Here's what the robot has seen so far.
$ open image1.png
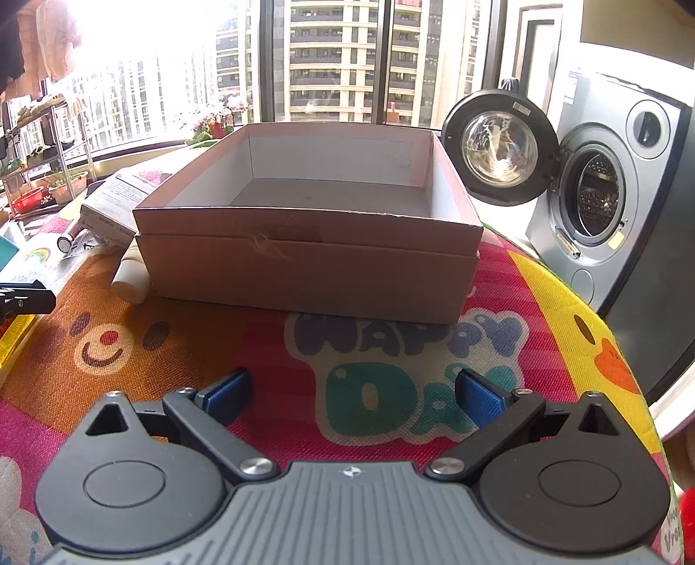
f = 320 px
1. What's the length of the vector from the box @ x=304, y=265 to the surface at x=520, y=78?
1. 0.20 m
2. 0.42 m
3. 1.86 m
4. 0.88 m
3
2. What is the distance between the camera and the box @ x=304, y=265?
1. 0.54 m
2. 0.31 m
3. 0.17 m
3
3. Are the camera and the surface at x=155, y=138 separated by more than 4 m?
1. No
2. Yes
1
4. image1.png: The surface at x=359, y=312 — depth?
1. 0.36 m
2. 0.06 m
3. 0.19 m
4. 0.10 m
3
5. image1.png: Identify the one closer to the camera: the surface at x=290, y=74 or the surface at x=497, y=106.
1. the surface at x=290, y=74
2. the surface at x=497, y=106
2
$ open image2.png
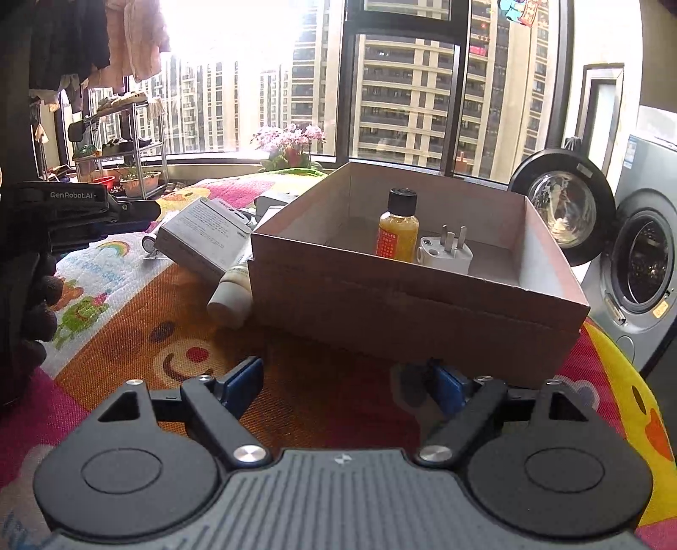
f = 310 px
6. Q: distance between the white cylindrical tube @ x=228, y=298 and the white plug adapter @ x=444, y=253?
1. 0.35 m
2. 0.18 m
2
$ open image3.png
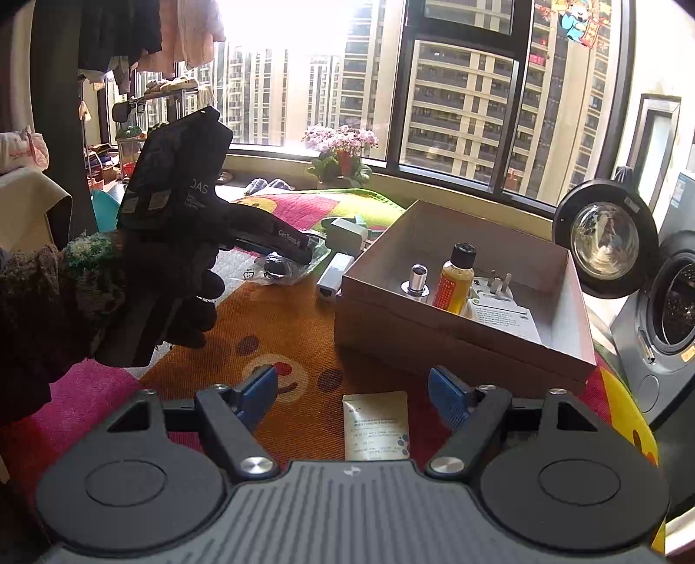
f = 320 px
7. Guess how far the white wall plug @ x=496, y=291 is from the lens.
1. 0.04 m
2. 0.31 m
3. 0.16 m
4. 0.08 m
2
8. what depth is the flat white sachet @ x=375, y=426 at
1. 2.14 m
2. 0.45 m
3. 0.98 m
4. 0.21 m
4
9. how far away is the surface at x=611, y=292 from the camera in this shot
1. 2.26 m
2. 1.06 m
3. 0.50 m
2
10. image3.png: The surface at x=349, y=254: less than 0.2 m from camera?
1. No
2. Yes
1
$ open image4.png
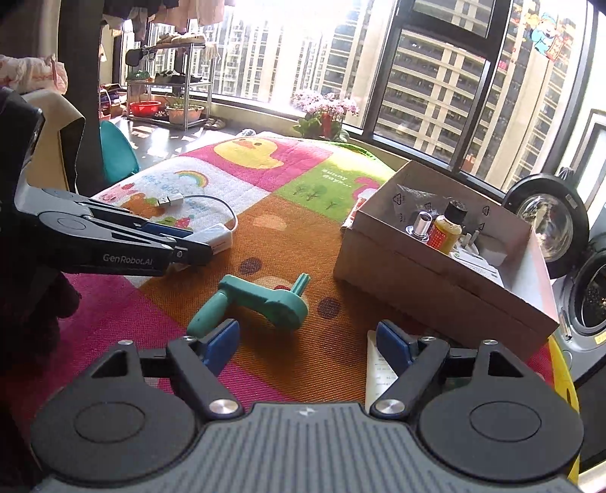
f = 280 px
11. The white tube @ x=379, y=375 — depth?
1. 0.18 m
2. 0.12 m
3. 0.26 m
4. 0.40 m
1
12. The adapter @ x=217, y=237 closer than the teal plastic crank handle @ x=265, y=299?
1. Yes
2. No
2
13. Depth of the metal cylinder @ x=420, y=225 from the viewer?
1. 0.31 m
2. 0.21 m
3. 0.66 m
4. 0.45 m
2
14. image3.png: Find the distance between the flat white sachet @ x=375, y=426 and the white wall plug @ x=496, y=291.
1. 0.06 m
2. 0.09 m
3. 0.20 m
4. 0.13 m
3
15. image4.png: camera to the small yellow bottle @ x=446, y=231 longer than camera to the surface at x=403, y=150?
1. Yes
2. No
2
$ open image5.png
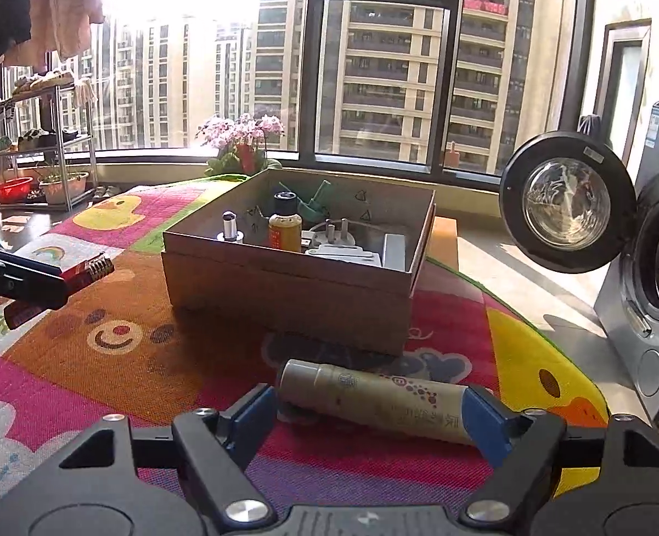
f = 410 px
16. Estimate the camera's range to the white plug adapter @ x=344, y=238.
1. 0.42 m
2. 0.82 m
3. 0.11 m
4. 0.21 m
1
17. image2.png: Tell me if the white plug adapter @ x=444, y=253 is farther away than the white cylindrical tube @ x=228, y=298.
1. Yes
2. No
1
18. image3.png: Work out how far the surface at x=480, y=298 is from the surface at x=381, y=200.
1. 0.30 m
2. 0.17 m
1
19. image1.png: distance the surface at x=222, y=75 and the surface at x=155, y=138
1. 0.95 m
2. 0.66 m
2
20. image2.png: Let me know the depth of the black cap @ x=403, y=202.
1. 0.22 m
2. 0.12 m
1
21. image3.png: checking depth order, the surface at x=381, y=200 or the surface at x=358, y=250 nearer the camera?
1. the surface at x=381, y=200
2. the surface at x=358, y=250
2
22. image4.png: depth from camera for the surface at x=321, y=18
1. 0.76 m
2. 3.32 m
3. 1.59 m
3
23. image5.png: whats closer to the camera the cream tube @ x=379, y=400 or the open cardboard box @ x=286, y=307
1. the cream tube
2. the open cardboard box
1
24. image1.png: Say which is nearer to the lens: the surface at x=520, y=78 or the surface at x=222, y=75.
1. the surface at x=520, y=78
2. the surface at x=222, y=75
1
